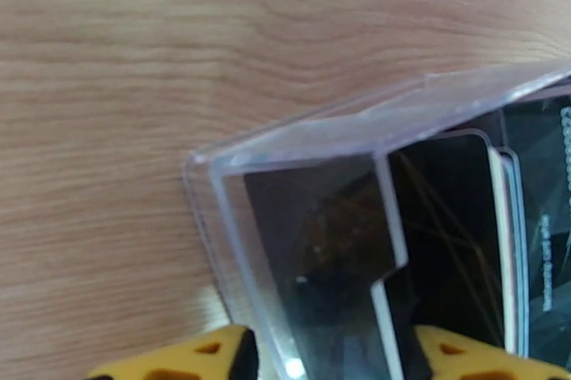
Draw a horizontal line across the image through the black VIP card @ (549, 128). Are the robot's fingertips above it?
No

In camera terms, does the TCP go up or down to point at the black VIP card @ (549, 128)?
Up

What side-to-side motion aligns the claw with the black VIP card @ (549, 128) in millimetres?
49 mm to the right

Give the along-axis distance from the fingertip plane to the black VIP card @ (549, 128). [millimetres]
About 21 mm

